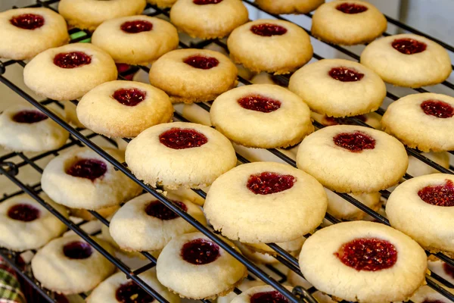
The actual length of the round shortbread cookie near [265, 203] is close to 50 mm.
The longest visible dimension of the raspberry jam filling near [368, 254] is 24 mm.
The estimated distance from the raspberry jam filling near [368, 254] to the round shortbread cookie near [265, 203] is 46 mm.
